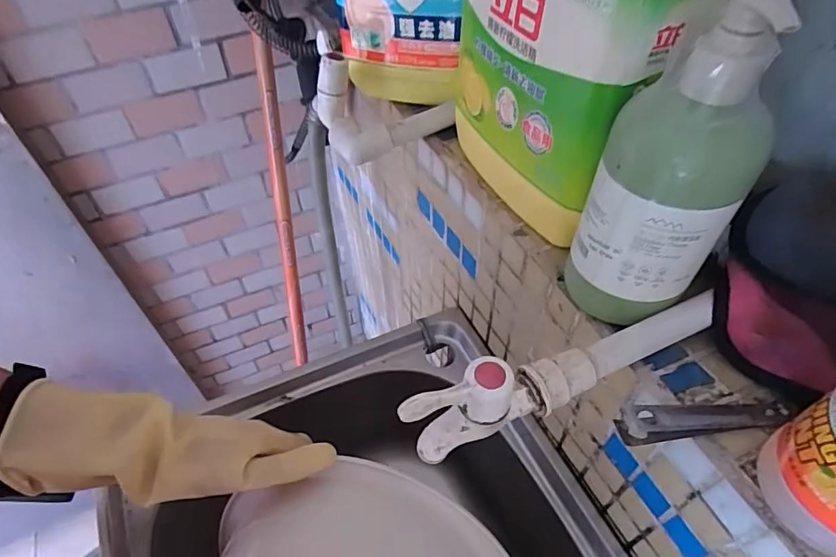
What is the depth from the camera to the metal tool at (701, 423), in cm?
28.3
